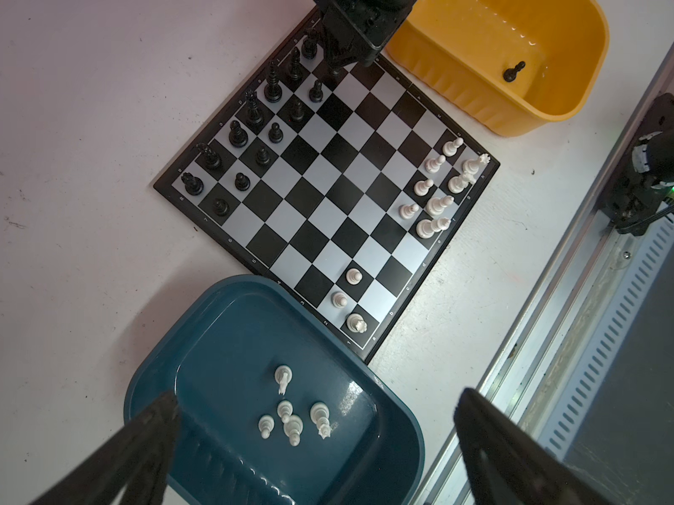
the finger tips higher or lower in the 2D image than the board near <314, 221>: lower
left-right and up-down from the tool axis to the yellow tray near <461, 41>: right 7.7 inches, then up 5.8 inches
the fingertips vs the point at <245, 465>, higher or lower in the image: higher
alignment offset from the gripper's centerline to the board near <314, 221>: right 0.1 inches, then down 1.0 inches
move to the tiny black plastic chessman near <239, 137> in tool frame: left 3.0 inches, then up 2.0 inches, then forward 9.9 inches
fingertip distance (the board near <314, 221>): 8.9 inches
